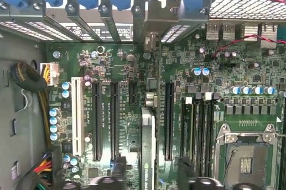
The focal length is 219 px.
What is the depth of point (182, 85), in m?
0.250
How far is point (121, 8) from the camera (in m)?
0.129
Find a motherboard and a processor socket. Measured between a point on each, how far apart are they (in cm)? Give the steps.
Motherboard: at (242, 71), depth ≈ 25.1 cm
Processor socket: at (248, 162), depth ≈ 26.0 cm
Difference across the image ≈ 11.0 cm
Depth difference = 26.0 - 25.1 = 0.9 cm
Straight-line distance = √(difference across the image² + depth difference²) = √(11.0² + 0.9²) = 11.0 cm
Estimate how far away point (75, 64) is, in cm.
24.2
